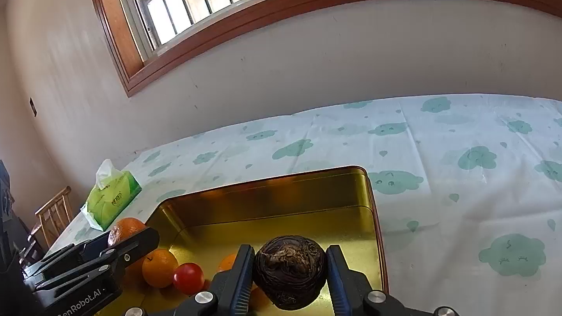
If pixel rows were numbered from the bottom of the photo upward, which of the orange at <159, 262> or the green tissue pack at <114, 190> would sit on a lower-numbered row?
the orange
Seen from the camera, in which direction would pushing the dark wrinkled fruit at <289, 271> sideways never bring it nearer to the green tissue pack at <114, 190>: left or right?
right
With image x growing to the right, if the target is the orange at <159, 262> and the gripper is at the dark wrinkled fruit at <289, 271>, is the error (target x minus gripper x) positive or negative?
negative
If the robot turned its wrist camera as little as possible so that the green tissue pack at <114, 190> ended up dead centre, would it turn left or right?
left
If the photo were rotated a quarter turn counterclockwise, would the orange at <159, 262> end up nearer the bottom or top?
bottom
